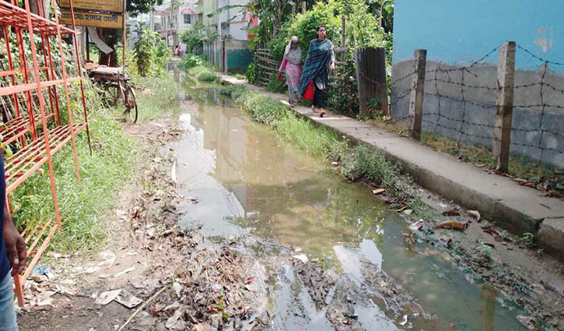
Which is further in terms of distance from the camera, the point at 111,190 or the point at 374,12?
the point at 374,12

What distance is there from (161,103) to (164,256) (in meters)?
9.66

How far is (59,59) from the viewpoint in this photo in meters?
6.02

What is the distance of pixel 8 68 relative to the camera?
496 cm

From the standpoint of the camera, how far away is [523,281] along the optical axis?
11.2 ft

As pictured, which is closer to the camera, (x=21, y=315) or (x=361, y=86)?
(x=21, y=315)

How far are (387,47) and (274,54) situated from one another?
5.48 meters

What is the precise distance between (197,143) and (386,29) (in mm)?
9700

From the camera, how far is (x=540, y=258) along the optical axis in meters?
3.65

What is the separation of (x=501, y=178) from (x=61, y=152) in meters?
4.73

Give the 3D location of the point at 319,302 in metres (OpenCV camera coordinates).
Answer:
(0.26, 0.95, 3.19)

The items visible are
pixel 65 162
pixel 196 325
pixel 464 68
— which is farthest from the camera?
pixel 464 68

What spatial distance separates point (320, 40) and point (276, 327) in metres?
7.83

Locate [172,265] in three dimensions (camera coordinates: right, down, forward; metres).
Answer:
(-0.86, 0.78, 3.58)

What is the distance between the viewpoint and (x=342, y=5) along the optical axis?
11.9 m

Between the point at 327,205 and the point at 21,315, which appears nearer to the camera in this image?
the point at 21,315

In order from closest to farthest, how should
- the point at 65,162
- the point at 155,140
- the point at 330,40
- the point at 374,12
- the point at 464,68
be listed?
the point at 65,162 < the point at 464,68 < the point at 155,140 < the point at 330,40 < the point at 374,12

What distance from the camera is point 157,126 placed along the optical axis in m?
9.27

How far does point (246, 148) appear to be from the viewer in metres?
8.23

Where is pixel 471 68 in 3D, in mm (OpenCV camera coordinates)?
(2772, -1409, 6684)

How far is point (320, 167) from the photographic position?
6.77 m

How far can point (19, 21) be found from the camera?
3400mm

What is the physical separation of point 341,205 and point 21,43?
3496mm
